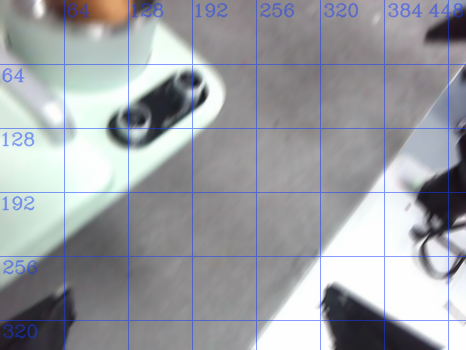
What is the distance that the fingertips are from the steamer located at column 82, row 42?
The fingertips are 11.7 inches from the steamer located at column 82, row 42.
